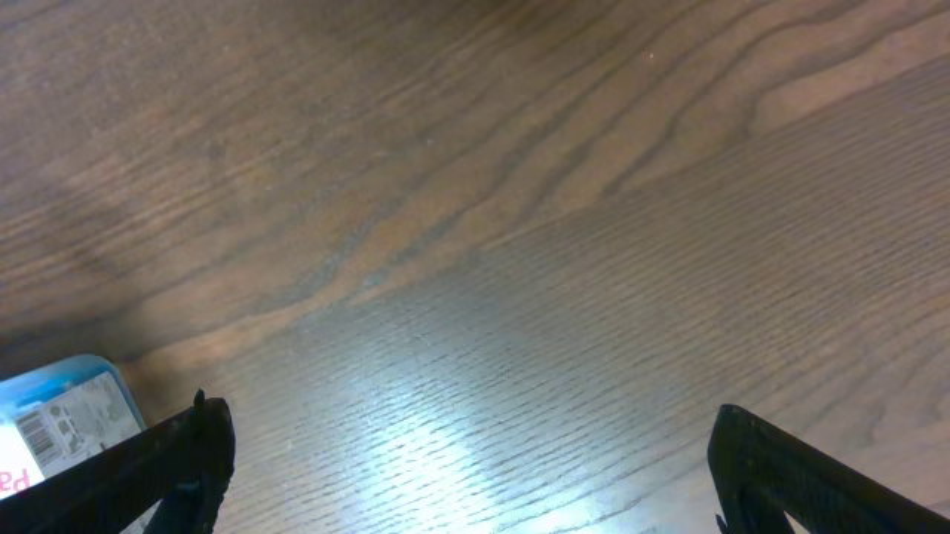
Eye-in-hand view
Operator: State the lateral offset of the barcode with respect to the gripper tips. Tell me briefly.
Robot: Probably 18.9 centimeters left.
